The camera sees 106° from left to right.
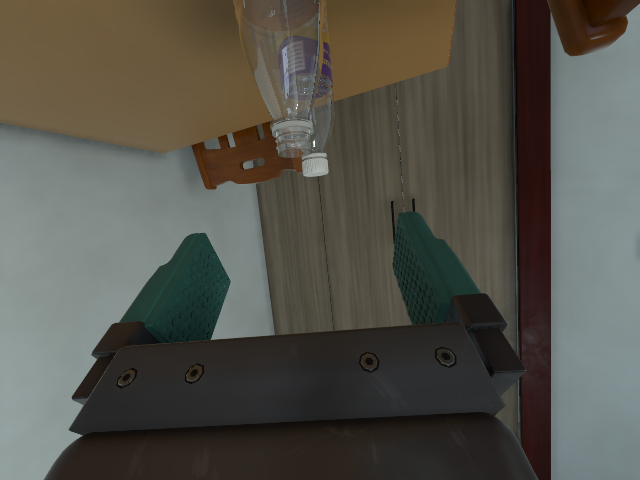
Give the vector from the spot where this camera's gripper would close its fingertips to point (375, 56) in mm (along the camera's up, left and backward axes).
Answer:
(336, -108, -306)

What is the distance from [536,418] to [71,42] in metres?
1.615

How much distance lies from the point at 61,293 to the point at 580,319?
62.60 inches

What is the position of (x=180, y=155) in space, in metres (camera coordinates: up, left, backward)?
(0.324, 0.535, -0.933)

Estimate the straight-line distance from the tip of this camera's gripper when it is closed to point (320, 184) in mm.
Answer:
1079

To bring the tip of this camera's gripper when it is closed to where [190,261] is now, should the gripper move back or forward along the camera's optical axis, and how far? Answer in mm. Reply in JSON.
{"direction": "back", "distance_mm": 24}

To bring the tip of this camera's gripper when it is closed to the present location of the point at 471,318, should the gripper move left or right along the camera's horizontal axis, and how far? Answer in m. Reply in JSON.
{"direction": "right", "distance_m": 0.051}

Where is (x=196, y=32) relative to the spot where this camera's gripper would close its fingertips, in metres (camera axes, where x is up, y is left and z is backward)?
(0.298, 0.166, -0.211)

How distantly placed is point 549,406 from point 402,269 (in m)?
1.277

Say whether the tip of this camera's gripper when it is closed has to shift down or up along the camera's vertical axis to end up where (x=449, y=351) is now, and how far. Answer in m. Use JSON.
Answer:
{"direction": "down", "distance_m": 0.021}

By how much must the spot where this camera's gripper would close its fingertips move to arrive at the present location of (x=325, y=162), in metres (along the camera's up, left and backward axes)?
(0.098, -0.014, -0.159)

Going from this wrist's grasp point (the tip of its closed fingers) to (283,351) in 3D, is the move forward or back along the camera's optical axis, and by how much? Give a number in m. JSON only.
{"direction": "back", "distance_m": 0.069}

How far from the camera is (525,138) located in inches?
32.38

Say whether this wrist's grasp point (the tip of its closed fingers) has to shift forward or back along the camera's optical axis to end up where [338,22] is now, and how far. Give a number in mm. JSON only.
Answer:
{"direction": "forward", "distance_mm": 219}

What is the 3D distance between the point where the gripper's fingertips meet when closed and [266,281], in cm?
130.0

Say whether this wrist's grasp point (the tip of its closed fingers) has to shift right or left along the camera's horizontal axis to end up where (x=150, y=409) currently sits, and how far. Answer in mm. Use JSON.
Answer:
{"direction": "left", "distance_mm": 31}

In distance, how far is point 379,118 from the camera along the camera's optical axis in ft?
3.365

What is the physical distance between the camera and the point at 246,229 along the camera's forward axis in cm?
124.7

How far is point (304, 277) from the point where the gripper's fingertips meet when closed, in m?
1.171

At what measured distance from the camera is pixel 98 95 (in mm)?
471
